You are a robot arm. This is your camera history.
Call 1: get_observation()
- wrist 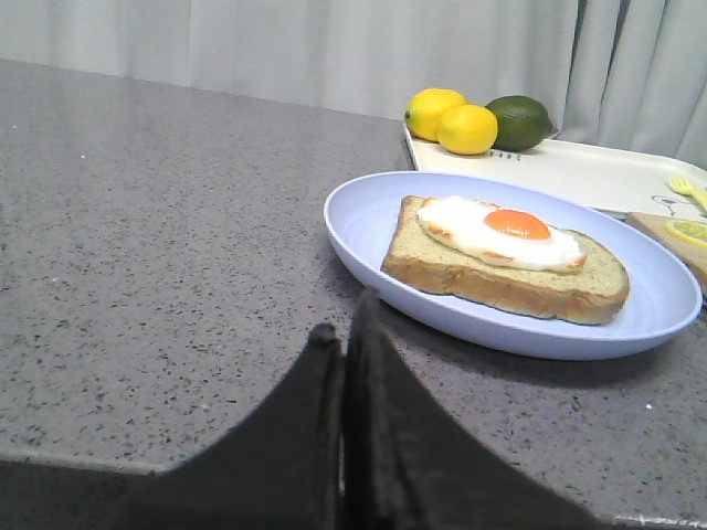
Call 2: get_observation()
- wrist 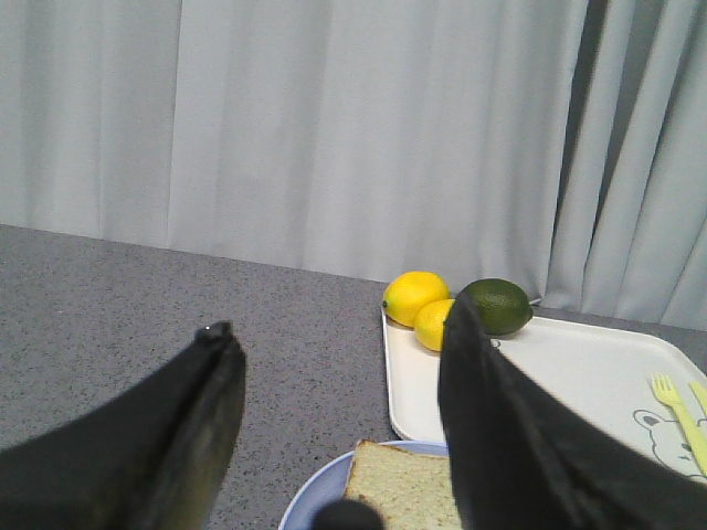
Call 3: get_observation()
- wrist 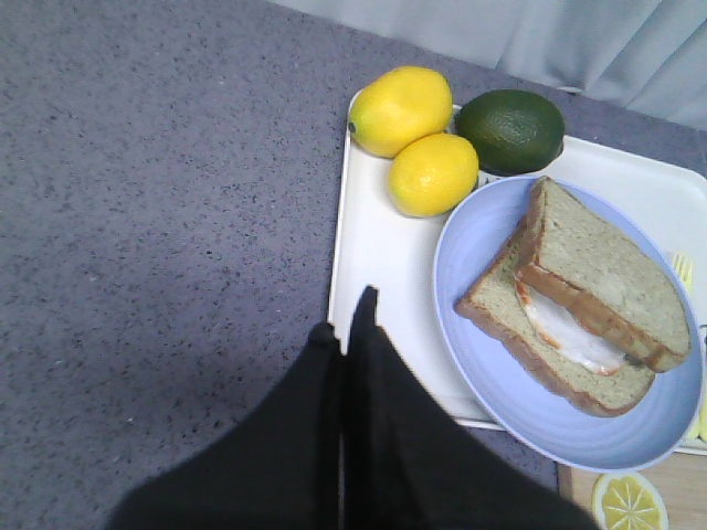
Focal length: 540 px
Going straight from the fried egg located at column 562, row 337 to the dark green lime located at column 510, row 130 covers 6.3 inches.
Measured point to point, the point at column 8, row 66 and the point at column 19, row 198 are 4.1 inches apart.
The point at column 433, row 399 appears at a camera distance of 3.5 inches.
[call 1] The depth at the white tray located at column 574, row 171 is 25.3 inches.
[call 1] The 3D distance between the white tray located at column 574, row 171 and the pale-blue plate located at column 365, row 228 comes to 14.7 inches.
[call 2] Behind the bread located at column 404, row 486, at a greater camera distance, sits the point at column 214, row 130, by 12.5 inches.
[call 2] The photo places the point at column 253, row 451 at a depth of 17.0 inches.
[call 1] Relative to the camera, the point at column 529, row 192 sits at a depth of 17.3 inches.
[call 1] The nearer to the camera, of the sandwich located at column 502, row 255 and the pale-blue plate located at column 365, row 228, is the sandwich.
